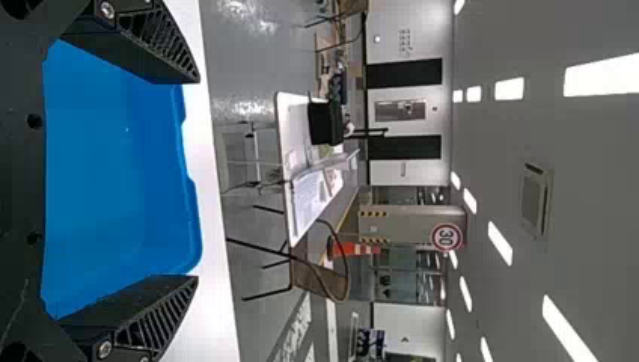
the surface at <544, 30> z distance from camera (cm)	369.6
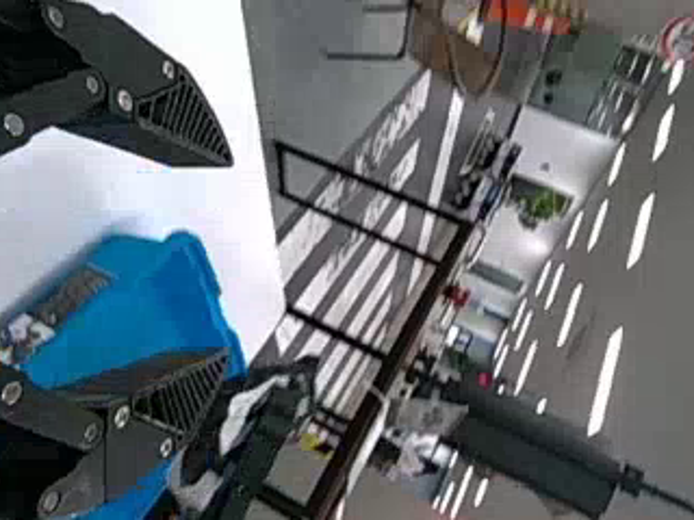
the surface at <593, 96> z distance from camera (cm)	885.3
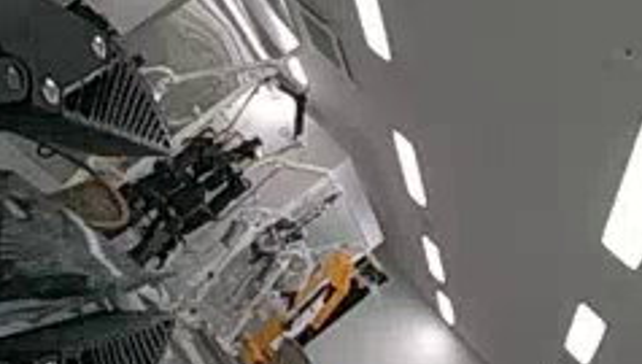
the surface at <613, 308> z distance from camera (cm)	404.7
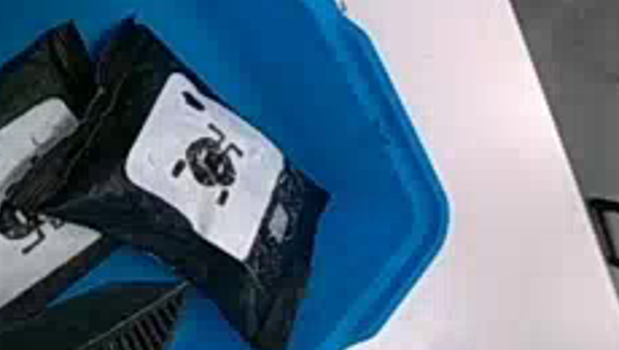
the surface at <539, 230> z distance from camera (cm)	47.7
